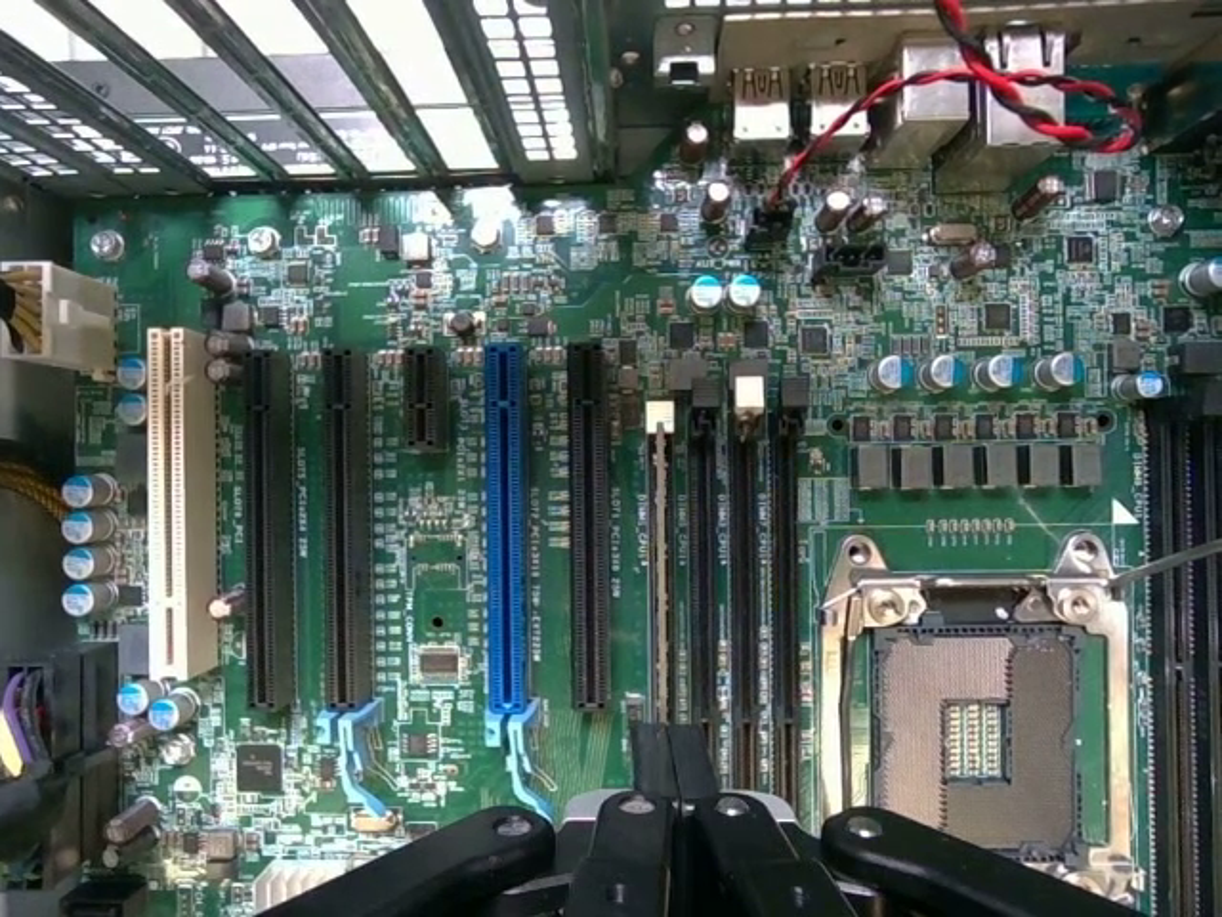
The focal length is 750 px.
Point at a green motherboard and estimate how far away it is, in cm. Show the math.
Position in the image: (739, 495)
Edge pixels: (217, 539), (1143, 529)
Size in pixels = sqrt((1143 - 217)^2 + (539 - 529)^2) = 926 px
Physical size ≈ 23.6 cm
Distance from the camera = focal length * physical size / size in pixels = 750 * 23.6 / 926 = 19.1 cm
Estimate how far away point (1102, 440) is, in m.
0.187
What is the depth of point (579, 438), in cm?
18.3
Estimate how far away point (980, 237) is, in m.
0.189
